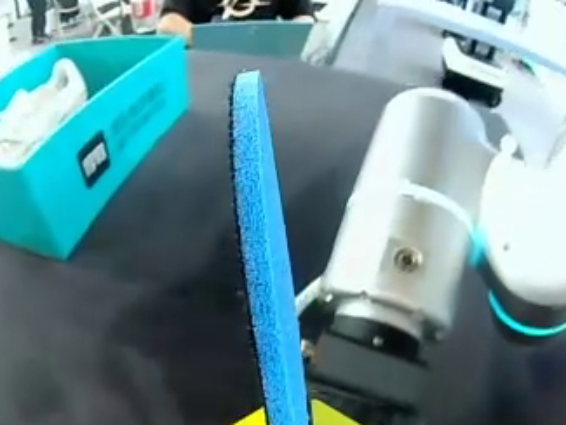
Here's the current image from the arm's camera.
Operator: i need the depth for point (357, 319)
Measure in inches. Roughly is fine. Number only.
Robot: 8
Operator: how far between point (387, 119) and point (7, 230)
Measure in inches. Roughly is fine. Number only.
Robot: 17
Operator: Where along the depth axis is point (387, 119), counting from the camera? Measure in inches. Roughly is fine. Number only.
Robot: 11
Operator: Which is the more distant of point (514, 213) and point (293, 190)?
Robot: point (293, 190)
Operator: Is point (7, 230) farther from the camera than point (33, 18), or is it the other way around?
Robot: point (33, 18)
